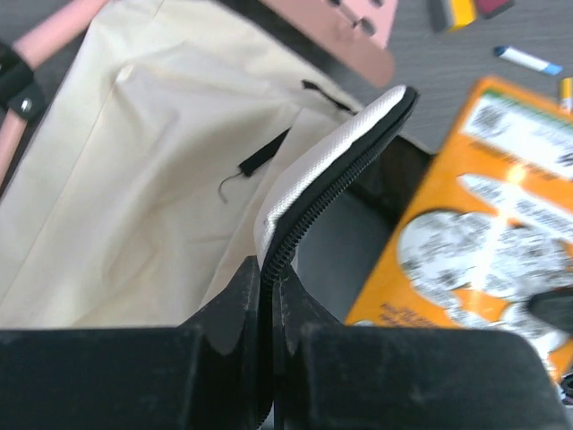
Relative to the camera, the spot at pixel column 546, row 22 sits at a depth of 58.0 cm.
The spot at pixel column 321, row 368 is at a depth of 3.7 cm.
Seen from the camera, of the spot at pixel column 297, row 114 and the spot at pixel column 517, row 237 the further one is the spot at pixel column 297, row 114.
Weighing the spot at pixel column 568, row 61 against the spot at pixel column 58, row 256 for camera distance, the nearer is the spot at pixel column 58, row 256.
